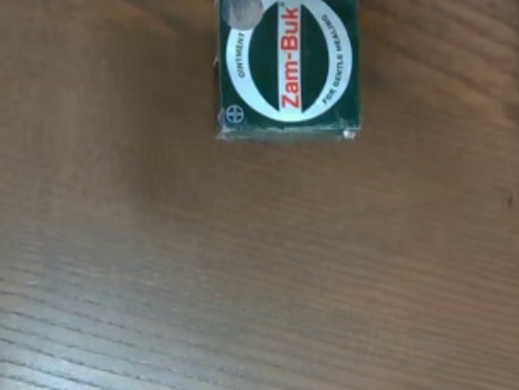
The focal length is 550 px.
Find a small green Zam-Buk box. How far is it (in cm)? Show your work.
Pixel: (290, 28)
Opposite edges: (218, 62), (358, 62)
Apparent size = 358 - 218 = 140 px
True size ~ 6.1 cm
Distance from the camera = focal length * true size / apparent size = 550 * 6.1 / 140 = 24.0 cm
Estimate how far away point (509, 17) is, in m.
0.28
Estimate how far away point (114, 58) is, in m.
0.25
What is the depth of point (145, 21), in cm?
25.3
